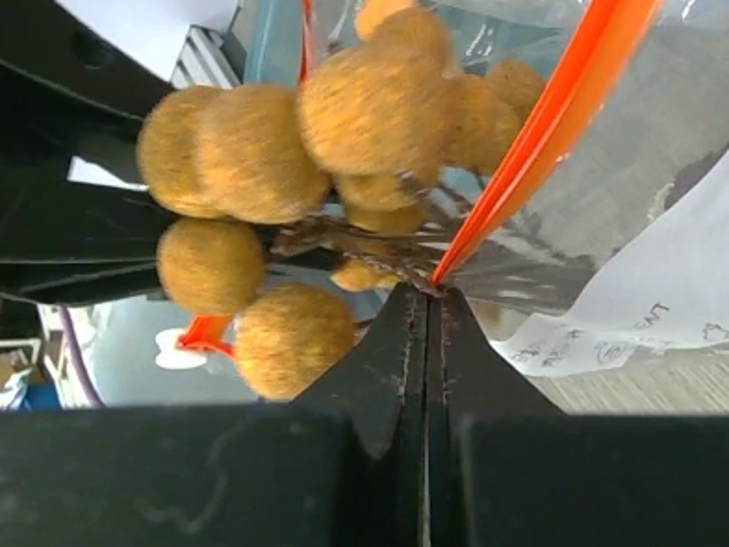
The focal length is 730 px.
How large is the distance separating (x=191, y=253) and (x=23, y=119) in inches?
1.91

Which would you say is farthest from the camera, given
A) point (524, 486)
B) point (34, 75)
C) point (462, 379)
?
point (34, 75)

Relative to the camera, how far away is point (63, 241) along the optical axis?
151 mm

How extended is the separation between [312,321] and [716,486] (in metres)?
0.130

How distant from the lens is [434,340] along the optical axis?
0.109 meters

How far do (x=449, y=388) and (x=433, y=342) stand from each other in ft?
0.062

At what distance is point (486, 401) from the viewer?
3.36 inches

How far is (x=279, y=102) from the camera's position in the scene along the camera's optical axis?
136 millimetres

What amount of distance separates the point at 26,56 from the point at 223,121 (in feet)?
0.138

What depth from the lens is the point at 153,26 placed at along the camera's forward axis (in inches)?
30.30

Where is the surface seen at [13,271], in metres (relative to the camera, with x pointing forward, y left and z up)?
(0.175, 0.079, 0.001)

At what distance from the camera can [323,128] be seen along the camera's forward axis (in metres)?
0.122

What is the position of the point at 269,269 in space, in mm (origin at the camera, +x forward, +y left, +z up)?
(177, 22, 1)

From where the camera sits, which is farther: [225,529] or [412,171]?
[412,171]

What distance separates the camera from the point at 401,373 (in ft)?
0.311

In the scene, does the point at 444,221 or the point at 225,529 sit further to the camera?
the point at 444,221

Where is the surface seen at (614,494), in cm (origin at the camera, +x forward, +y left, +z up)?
(3.2, -1.1, -1.0)

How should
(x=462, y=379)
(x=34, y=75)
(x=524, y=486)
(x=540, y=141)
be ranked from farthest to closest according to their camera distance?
(x=34, y=75), (x=540, y=141), (x=462, y=379), (x=524, y=486)

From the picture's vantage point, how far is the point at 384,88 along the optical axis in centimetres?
12.0

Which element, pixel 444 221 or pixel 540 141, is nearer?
pixel 540 141

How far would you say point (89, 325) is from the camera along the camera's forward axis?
0.994 meters
